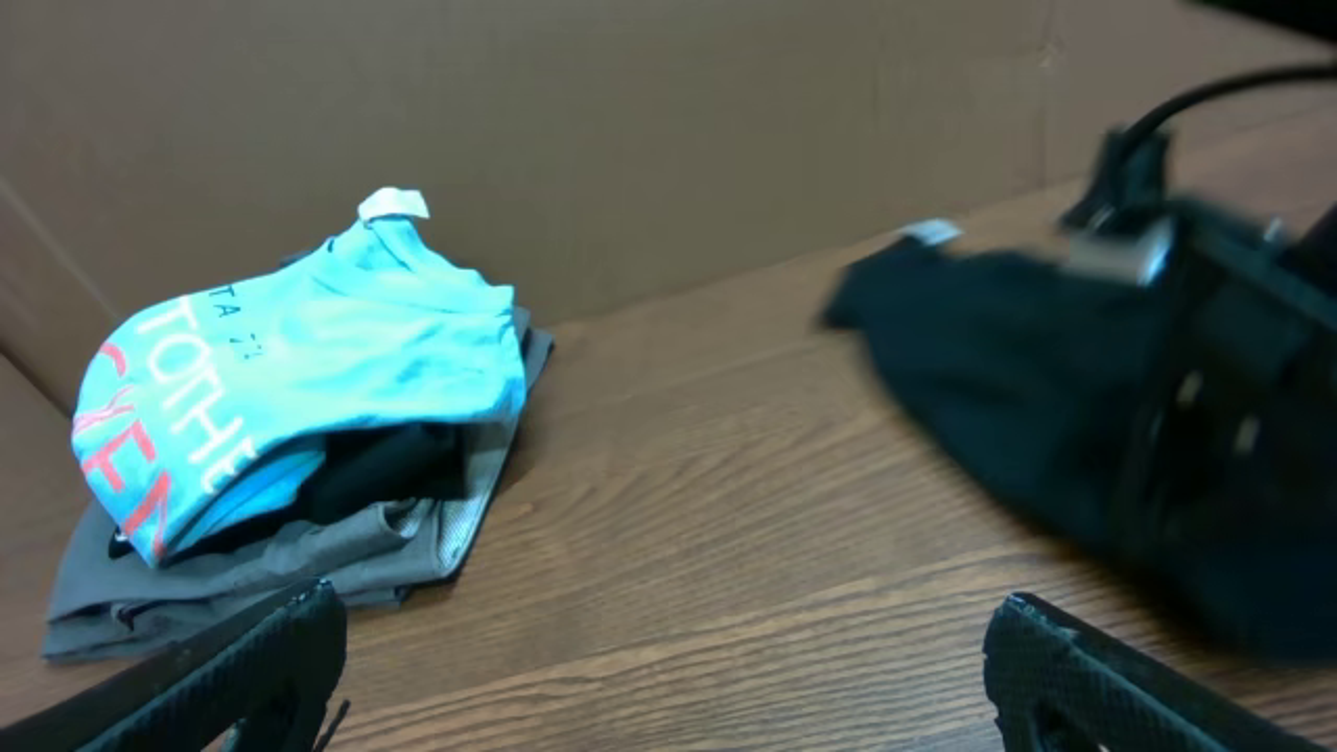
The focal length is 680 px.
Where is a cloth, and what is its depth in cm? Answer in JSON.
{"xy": [360, 341], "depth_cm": 38.7}
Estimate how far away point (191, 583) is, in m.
0.35
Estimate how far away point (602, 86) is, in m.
0.52
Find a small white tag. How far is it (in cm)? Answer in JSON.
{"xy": [397, 201], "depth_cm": 45.7}
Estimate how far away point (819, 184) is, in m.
0.58
